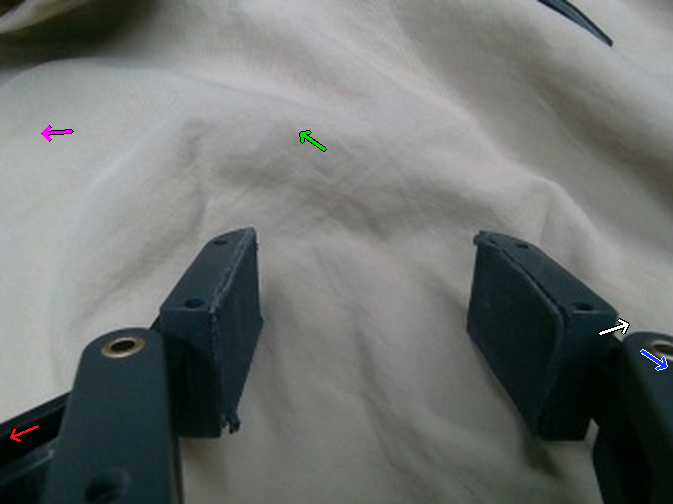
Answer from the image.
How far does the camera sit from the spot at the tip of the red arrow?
Estimated at 0.064 m.
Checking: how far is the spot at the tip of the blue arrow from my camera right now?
The spot at the tip of the blue arrow sits about 0.066 m away.
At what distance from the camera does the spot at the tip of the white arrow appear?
It's about 0.115 m away.
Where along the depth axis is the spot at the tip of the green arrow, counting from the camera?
Depth: 0.155 m.
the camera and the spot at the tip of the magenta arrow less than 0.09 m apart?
No
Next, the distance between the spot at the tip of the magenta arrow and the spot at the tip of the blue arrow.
I'd say 0.205 m.
